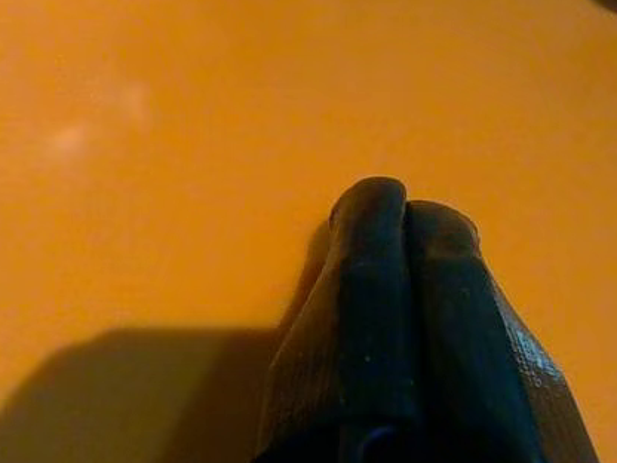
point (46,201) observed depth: 12.4 cm.
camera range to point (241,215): 11.7 cm.
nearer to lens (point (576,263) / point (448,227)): Point (448,227).
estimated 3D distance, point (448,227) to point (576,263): 3.6 cm.
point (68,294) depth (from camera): 10.9 cm.
